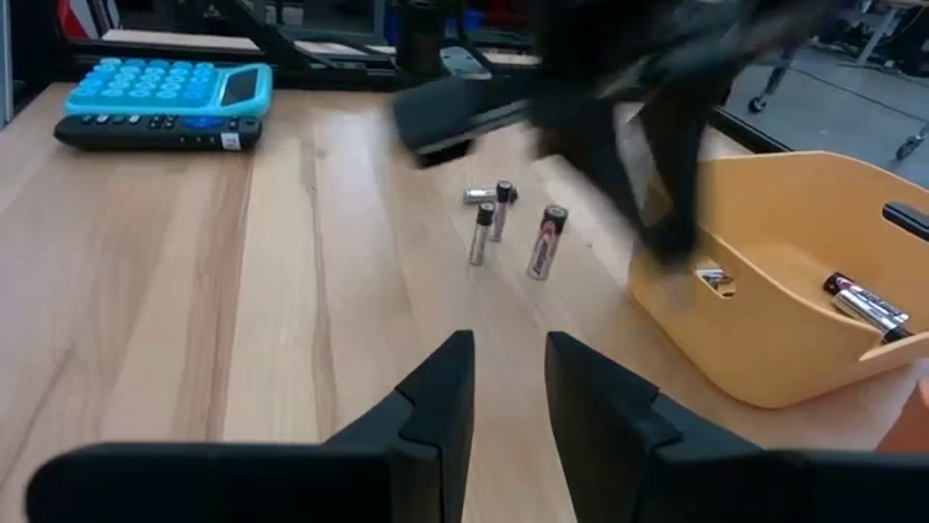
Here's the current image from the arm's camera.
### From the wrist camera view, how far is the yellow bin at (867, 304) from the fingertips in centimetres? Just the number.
32.3

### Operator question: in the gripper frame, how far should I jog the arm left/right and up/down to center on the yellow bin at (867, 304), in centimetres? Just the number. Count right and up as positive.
25.4, -7.8

